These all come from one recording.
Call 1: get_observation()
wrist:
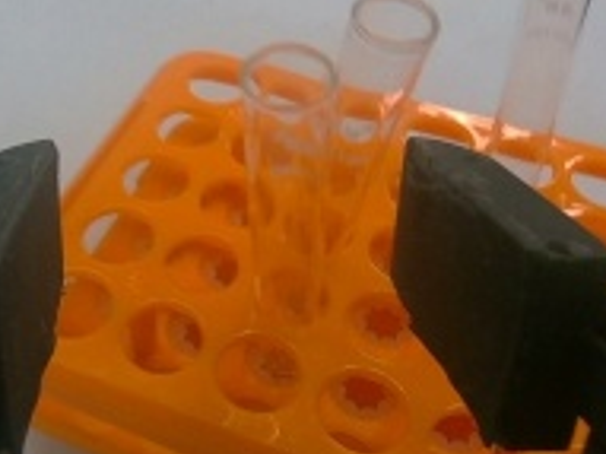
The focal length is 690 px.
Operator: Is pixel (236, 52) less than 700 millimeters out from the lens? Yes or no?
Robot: yes
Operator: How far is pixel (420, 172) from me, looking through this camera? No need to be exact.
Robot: 102 millimeters, roughly.
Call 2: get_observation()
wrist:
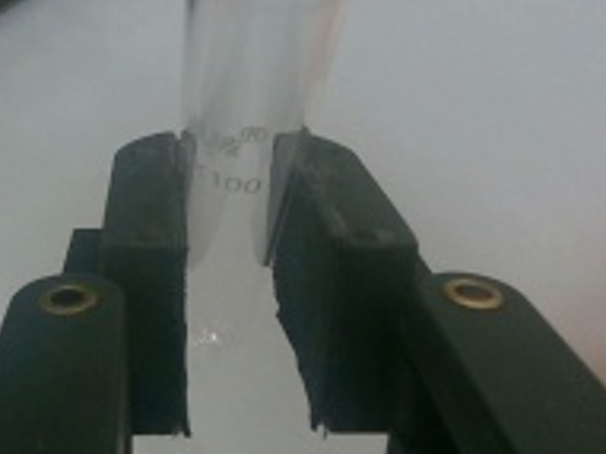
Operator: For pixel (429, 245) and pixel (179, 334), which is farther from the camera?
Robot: Pixel (429, 245).
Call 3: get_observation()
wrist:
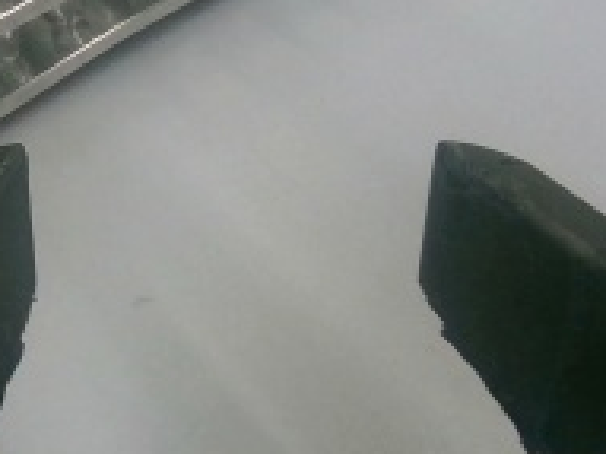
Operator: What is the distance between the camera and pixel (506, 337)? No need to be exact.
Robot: The depth is 90 millimeters.
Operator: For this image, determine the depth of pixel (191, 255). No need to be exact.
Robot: Roughly 191 millimeters from the viewpoint.
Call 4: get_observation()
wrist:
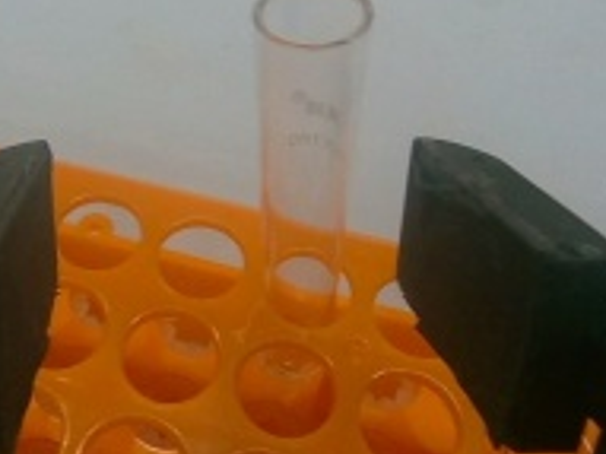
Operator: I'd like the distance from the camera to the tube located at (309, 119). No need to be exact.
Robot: Around 96 millimeters.
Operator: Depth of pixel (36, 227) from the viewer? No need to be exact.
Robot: I'd say 88 millimeters.
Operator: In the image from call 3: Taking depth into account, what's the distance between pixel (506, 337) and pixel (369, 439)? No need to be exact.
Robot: They're about 88 millimeters apart.
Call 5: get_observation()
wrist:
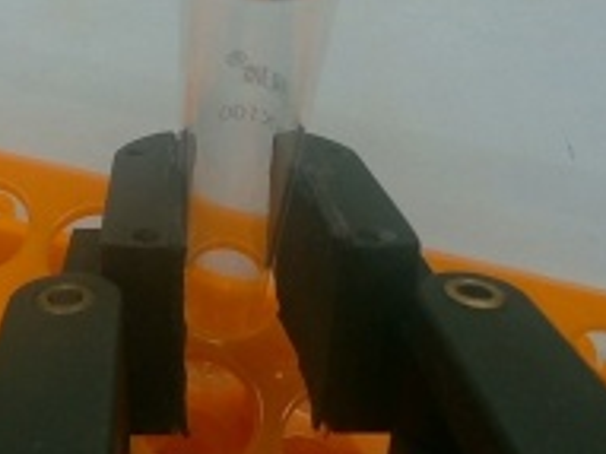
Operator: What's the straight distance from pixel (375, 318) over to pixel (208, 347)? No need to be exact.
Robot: Just about 27 millimeters.
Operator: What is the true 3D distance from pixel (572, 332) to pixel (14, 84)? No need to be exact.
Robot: ~155 millimeters
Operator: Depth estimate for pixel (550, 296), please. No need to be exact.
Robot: I'd say 131 millimeters.
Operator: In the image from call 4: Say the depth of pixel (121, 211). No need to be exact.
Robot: Roughly 148 millimeters.
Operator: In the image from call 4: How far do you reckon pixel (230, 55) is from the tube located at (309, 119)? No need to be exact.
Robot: About 164 millimeters apart.
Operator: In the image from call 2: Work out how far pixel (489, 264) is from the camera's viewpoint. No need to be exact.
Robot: Roughly 212 millimeters.
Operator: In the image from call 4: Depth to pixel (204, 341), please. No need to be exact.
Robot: About 133 millimeters from the camera.
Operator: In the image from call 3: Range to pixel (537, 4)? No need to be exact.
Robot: That's 258 millimeters.
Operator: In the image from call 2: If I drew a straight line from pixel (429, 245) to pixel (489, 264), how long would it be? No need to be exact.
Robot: They're about 17 millimeters apart.
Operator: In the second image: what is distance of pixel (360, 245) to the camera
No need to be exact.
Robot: I'd estimate 80 millimeters.
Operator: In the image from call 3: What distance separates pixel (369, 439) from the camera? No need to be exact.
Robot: Somewhere near 169 millimeters.
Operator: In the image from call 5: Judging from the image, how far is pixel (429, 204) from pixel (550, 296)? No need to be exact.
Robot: 70 millimeters or so.
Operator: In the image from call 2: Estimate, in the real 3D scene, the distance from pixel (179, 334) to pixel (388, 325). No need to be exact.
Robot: It's about 24 millimeters.
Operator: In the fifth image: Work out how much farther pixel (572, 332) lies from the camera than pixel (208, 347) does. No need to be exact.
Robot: Around 31 millimeters, I think.
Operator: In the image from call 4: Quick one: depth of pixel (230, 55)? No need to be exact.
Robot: Somewhere near 250 millimeters.
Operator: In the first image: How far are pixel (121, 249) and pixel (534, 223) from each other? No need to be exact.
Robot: I get 109 millimeters.
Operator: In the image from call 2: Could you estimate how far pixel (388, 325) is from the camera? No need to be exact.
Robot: 83 millimeters from the camera.
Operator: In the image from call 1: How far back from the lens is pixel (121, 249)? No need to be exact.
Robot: Around 167 millimeters.
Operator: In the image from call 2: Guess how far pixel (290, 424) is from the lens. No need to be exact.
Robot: Its depth is about 177 millimeters.
